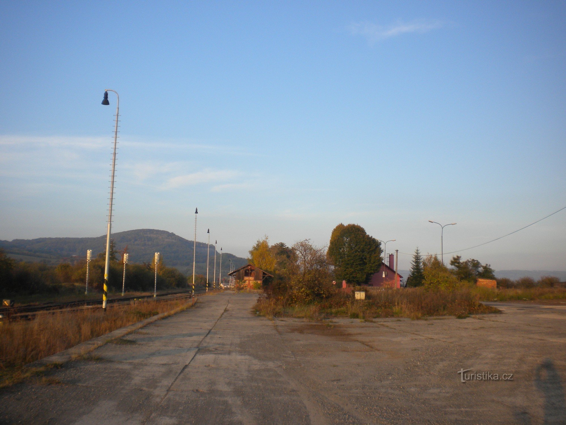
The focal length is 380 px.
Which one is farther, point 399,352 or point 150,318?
point 150,318

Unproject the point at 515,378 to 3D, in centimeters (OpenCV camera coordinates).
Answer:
(434, 308, 700)

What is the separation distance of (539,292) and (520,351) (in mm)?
36411

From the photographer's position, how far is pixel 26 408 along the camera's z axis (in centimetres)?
464

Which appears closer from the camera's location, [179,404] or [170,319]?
[179,404]

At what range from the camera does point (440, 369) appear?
25.0 feet

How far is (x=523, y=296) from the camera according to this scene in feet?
121

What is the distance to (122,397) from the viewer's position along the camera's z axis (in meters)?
5.28

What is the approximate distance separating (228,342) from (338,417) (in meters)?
5.92

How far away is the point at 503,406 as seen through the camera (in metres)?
5.50

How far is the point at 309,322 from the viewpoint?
16.2m

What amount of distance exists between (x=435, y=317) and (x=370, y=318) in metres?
3.45

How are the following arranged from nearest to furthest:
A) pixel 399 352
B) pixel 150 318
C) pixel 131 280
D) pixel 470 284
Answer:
pixel 399 352 → pixel 150 318 → pixel 470 284 → pixel 131 280

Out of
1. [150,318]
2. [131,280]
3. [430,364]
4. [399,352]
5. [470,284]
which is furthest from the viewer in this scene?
[131,280]

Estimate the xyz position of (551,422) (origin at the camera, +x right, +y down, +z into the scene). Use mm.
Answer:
(3548, 2764, 4961)

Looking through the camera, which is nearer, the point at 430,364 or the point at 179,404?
the point at 179,404

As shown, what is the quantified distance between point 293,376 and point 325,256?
54.8ft

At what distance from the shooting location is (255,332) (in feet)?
41.6

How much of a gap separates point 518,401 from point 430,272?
2509cm

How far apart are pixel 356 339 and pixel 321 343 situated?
139 cm

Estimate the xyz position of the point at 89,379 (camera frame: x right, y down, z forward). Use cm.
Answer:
(-308, 265, 596)

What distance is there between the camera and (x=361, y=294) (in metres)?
22.2

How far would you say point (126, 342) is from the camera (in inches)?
363
